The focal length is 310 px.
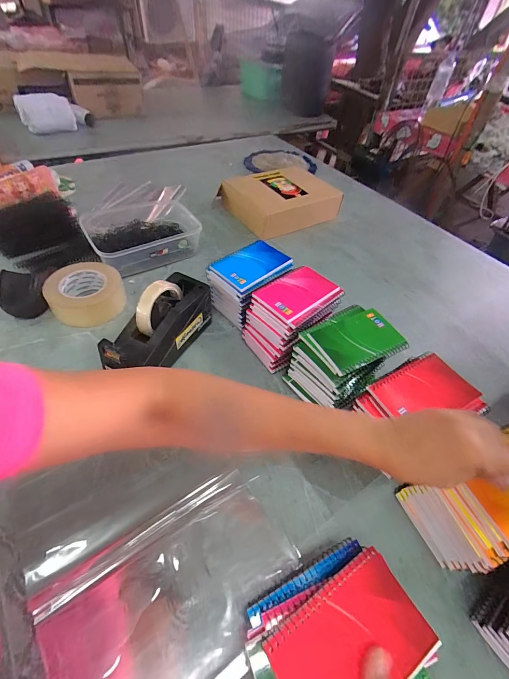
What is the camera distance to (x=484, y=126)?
1561 mm

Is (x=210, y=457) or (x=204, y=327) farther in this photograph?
(x=204, y=327)

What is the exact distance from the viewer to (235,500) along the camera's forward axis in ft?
1.332

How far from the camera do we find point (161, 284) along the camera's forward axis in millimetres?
491

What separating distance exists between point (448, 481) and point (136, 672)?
0.349 m

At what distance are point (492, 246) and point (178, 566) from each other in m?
2.521

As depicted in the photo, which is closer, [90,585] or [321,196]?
[90,585]

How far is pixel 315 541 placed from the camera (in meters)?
0.388

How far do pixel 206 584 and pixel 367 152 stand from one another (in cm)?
197.0

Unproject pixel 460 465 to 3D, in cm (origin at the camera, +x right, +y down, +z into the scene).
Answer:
(16.5, 10.1, 25.2)

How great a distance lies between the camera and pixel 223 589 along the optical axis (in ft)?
1.150

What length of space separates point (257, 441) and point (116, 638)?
0.260 m

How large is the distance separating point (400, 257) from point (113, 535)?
33.77 inches

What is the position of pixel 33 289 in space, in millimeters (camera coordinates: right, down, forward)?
(-423, -96, 602)

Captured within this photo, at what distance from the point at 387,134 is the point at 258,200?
65.19 inches

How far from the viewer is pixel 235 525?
39.1cm

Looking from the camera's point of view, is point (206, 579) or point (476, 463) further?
point (206, 579)

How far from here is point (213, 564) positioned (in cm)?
36.5

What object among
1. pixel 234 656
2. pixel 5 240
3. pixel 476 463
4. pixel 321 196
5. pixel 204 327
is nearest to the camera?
pixel 476 463

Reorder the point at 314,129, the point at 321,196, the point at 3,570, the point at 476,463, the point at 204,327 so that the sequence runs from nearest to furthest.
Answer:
the point at 476,463 → the point at 3,570 → the point at 204,327 → the point at 321,196 → the point at 314,129

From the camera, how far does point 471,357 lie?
63.2 centimetres

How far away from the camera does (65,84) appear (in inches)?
71.50

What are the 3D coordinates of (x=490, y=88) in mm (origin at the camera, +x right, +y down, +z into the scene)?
(1111, -1181, 1481)
